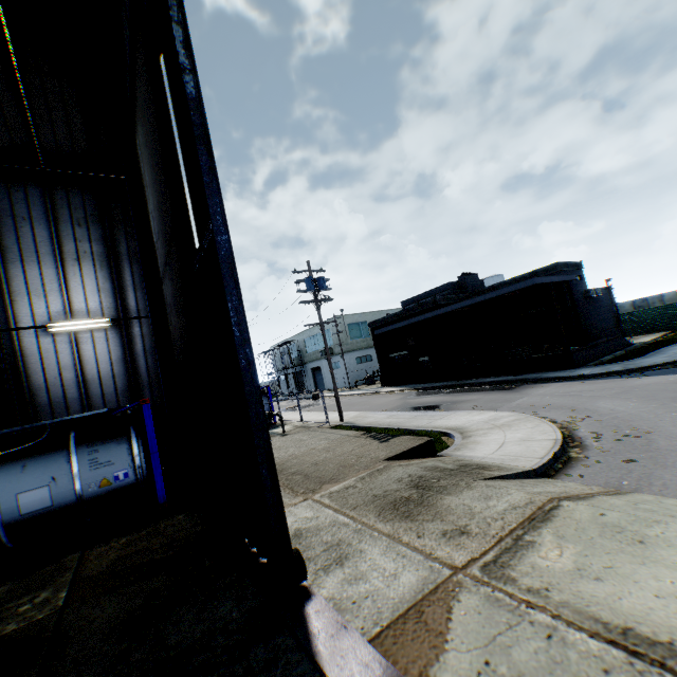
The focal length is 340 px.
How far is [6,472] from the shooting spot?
7.97 meters

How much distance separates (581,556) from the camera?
3.92m

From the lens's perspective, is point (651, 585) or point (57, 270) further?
point (57, 270)

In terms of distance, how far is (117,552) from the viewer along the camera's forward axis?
6945mm

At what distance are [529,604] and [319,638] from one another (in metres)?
2.16

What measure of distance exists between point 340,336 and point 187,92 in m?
41.4

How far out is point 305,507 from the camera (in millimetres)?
7160

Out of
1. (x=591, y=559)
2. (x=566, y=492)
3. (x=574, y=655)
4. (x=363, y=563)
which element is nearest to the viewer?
(x=574, y=655)

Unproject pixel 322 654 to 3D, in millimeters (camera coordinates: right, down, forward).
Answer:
(-160, 3081, 3303)

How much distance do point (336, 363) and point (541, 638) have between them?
45.2 meters

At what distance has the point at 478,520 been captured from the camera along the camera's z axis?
515 centimetres

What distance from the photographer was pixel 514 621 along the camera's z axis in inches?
128

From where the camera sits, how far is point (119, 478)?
8.97m

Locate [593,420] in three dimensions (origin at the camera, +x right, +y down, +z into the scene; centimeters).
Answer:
(819, 263, 1085)

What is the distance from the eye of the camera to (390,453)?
31.8ft

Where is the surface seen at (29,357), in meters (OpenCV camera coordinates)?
(-9.92, 0.59, 10.85)

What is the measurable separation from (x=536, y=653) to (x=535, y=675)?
0.22 meters

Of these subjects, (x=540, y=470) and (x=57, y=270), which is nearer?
(x=540, y=470)

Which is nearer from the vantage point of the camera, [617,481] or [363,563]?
[363,563]

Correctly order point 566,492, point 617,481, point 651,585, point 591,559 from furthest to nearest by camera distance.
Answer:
point 617,481 > point 566,492 > point 591,559 > point 651,585

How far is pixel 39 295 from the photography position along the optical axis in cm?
1093

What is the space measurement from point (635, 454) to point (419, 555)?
6590 millimetres

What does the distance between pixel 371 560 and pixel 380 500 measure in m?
1.93
